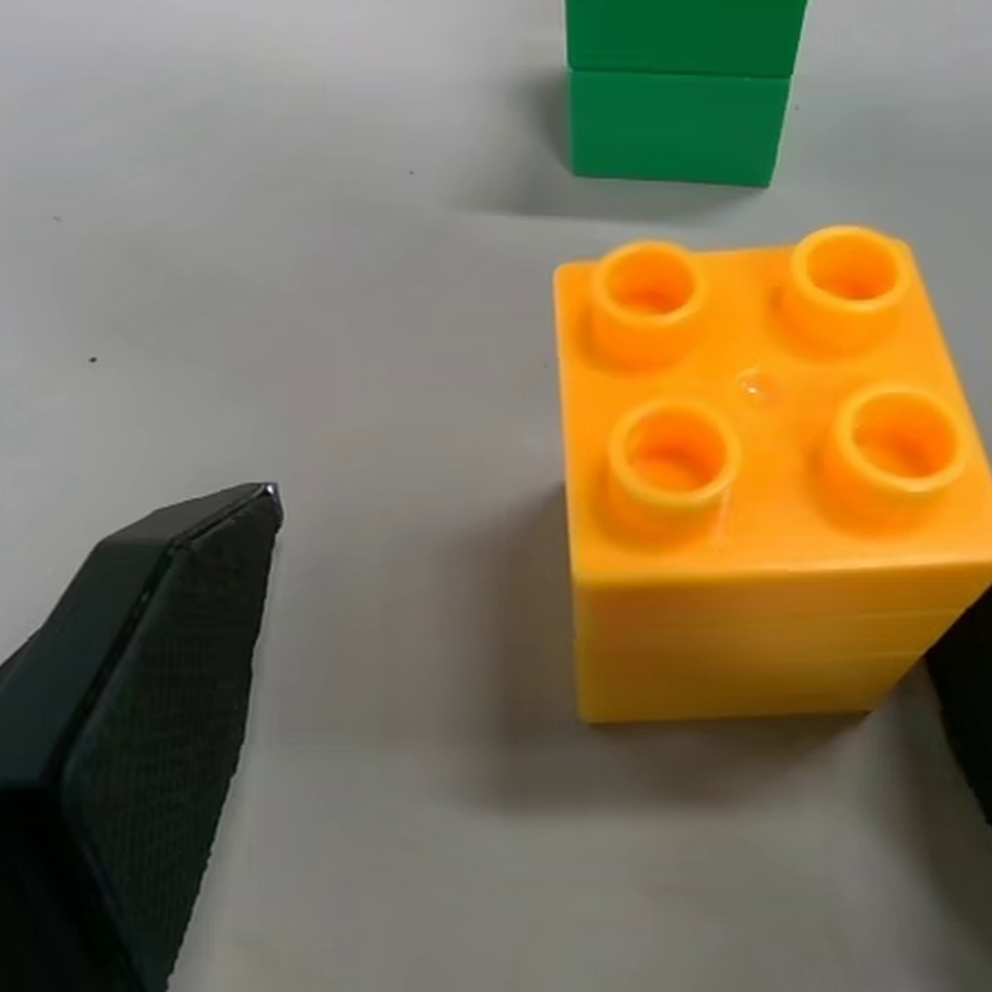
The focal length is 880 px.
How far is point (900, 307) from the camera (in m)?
0.075
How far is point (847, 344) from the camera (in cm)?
7.5
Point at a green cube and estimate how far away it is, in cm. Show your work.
Location: (658, 1)
Edges: (567, 5), (805, 5)
Size in the image = 805 − 567 = 238 px
Physical size ≈ 3.0 cm
Distance = focal length × physical size / size in the image = 880 × 3.0 / 238 = 11.1 cm
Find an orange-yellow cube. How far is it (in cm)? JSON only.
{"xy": [790, 519], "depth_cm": 6.7}
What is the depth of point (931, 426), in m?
0.068
